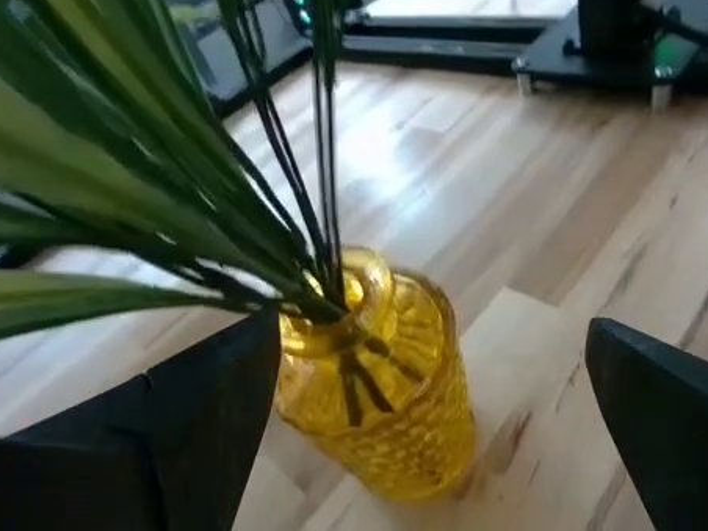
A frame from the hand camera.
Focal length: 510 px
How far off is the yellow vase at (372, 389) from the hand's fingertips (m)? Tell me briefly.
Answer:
The yellow vase at (372, 389) is 0.052 m away.
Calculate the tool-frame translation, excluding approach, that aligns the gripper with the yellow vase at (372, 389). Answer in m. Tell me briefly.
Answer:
The gripper should go 0.017 m left and 0.036 m down.
